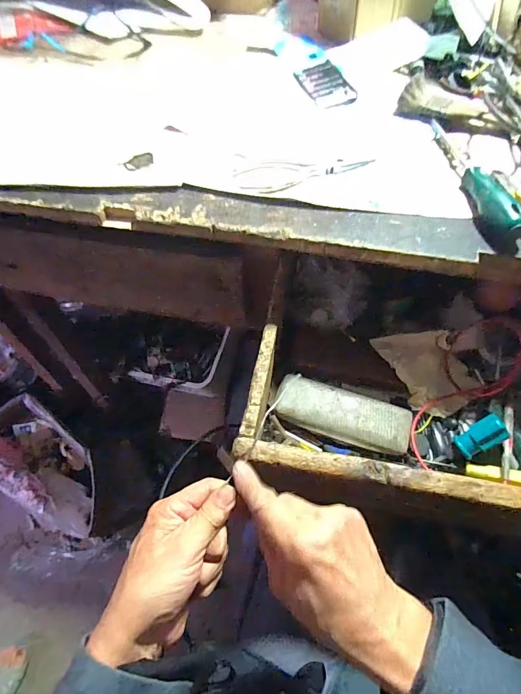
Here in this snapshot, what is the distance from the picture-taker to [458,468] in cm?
41.9

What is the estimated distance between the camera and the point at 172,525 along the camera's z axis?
1.022 feet

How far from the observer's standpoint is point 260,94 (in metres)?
0.499

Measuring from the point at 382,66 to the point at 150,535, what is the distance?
0.619 m

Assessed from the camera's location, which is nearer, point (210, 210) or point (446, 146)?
point (210, 210)

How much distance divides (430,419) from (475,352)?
0.336 feet

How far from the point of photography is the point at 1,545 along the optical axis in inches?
38.46

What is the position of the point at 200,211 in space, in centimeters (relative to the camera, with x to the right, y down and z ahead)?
(-6.0, -13.6, 39.1)

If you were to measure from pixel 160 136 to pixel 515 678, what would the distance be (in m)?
0.588

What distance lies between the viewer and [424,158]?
433 millimetres

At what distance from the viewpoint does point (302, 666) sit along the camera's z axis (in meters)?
0.421

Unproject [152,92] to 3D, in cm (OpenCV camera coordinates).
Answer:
(-14.2, -33.3, 51.3)

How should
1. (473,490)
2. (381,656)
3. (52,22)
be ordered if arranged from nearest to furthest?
(381,656) → (473,490) → (52,22)

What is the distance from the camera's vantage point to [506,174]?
419mm

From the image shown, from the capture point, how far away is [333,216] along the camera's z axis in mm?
383

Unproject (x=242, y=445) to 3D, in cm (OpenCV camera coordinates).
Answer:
(-1.7, 9.0, 35.4)

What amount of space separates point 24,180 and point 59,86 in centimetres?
21.4

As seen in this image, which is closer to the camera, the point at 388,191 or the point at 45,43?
the point at 388,191

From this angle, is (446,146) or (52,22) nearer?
(446,146)

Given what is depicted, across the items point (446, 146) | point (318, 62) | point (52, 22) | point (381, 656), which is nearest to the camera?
point (381, 656)

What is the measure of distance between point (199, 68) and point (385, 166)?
0.314m

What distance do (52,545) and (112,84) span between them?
949 mm

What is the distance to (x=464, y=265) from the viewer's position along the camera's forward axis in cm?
35.6
